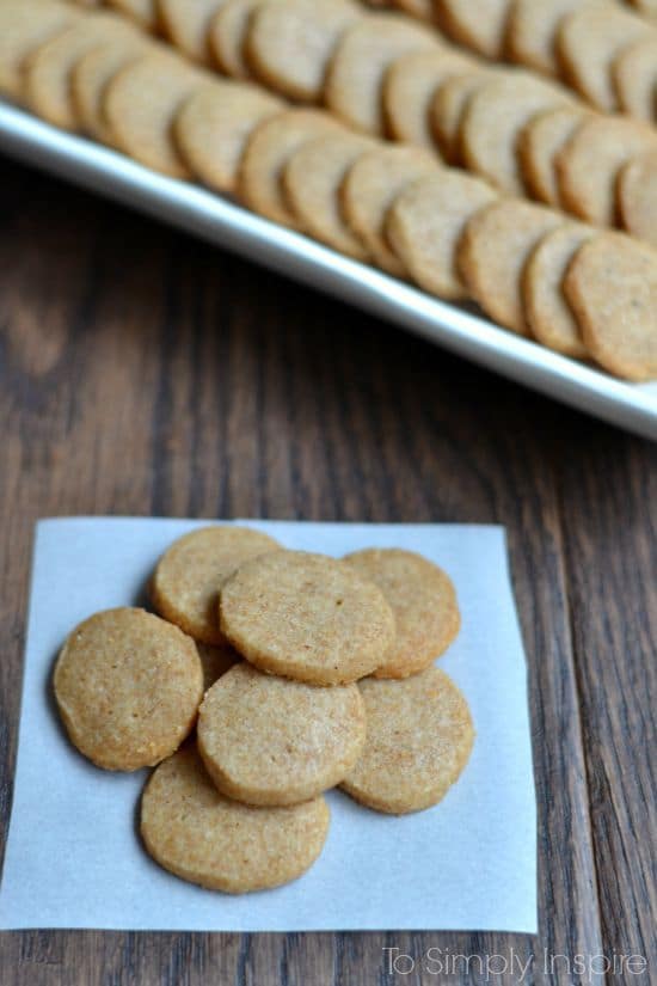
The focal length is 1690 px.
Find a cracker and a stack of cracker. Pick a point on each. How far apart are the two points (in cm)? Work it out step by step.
Cracker: at (225, 832), depth ≈ 36.9 cm
Stack of cracker: at (269, 698), depth ≈ 37.8 cm
Gap across the image ≈ 3.0 cm
Depth gap = 37.8 - 36.9 = 0.9 cm
Straight-line distance = √(gap across the image² + depth gap²) = √(3.0² + 0.9²) = 3.1 cm
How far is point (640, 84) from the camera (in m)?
0.481
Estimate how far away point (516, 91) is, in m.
0.478
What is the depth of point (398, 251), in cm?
44.1
